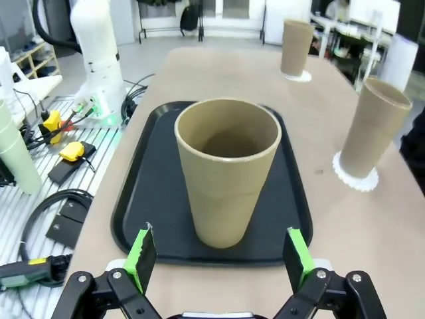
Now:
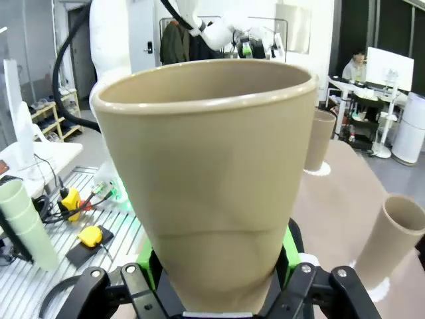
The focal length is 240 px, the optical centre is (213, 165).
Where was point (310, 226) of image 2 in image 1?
[292, 119]
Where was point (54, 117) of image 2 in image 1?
[30, 66]
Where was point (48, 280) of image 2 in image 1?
[30, 204]
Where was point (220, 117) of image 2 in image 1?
out of view
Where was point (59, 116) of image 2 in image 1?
[35, 64]
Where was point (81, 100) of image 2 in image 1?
[57, 47]
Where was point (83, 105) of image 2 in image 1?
[59, 52]
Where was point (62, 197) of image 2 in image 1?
[43, 120]
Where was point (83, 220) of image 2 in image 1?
[65, 141]
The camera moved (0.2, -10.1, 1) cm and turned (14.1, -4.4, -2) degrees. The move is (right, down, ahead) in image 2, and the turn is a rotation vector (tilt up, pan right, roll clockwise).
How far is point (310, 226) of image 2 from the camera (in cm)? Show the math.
In image 1: (292, 119)
Lens distortion: too large to triangulate
Depth ≈ 46.7 cm
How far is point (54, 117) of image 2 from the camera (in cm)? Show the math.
In image 1: (30, 66)
Lens distortion: too large to triangulate
Depth ≈ 261.8 cm
